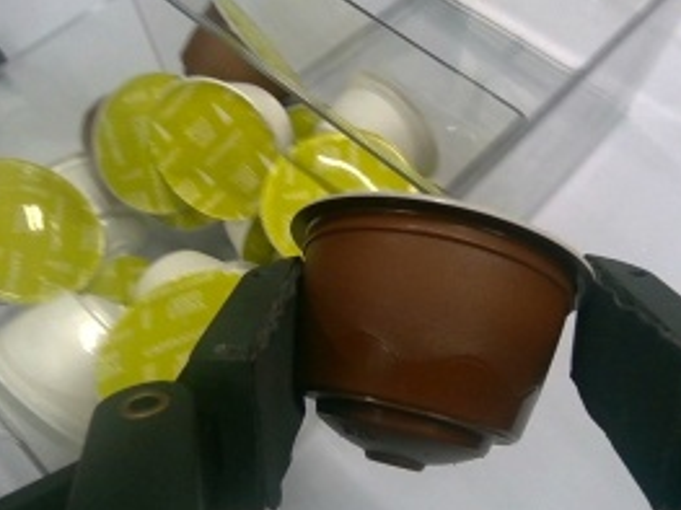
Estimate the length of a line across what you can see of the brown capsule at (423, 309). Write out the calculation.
True size ≈ 4.0 cm
Endpoints: (385, 463), (449, 206)
Apparent size = √((449 - 385)² + (463 - 206)²) = 265 px
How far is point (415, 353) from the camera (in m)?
0.077
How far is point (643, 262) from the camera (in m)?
0.277
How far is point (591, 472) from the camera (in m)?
0.232
